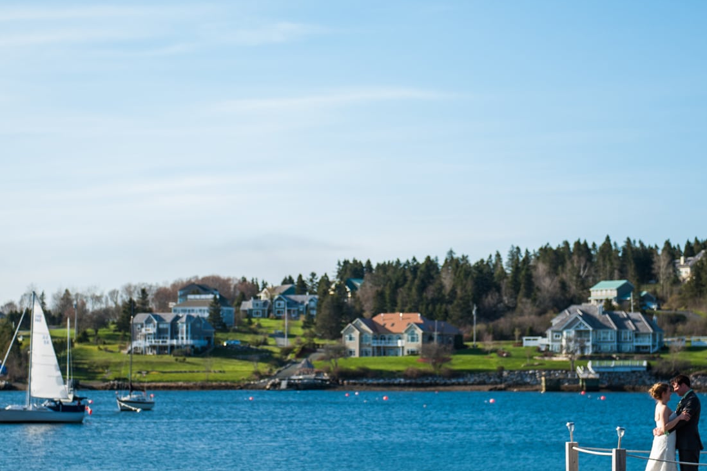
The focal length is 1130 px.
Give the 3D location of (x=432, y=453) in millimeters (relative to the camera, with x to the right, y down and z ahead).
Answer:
(4594, 12696, 66772)

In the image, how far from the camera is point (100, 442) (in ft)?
242

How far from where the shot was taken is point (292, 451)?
222ft

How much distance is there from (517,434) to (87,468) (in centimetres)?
3344

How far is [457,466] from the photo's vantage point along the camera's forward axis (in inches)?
2319

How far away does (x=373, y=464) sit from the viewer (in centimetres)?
6025

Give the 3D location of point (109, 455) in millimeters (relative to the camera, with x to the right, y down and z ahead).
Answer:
(-14040, 12602, 65686)

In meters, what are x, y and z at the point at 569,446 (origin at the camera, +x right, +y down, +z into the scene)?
(3.81, 3.71, 20.18)

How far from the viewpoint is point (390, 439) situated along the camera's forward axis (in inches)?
3050

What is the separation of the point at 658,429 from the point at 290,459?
45.3 m

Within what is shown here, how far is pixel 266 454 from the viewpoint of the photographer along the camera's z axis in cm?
6557

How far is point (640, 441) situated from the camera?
260ft

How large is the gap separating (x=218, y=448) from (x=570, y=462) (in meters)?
51.4

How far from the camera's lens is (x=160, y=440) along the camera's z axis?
245 ft

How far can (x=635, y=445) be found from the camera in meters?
75.2
